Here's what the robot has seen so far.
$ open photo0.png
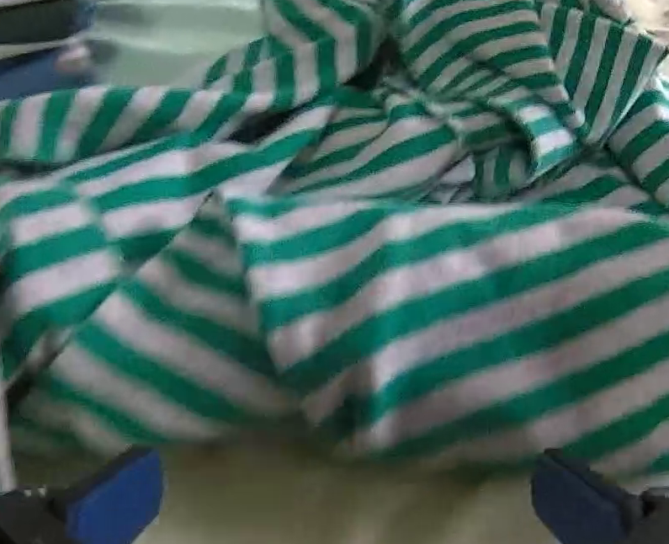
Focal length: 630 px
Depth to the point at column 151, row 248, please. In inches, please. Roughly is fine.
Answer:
8
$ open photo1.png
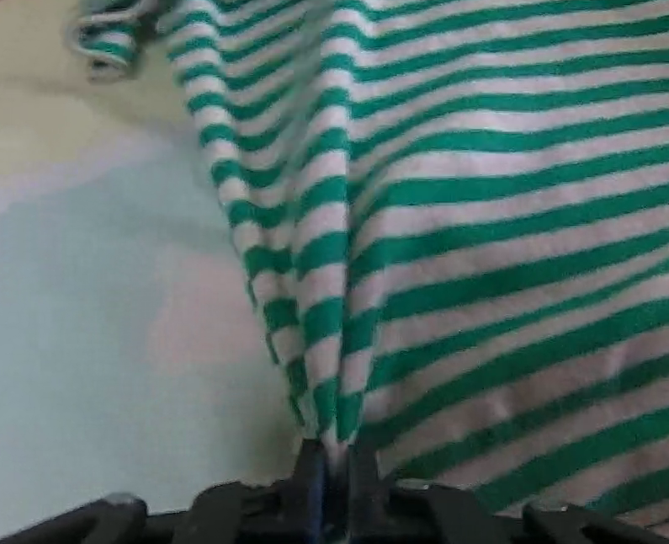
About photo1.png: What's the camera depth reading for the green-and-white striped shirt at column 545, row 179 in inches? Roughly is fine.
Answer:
9
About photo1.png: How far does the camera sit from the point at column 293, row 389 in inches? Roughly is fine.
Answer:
7
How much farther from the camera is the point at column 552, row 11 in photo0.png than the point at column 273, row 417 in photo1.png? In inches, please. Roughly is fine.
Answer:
2
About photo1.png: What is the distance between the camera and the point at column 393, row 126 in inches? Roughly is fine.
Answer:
9
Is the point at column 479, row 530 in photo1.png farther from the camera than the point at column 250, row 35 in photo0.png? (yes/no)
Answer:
no
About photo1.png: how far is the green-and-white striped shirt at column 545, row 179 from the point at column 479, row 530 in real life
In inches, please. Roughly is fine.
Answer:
7
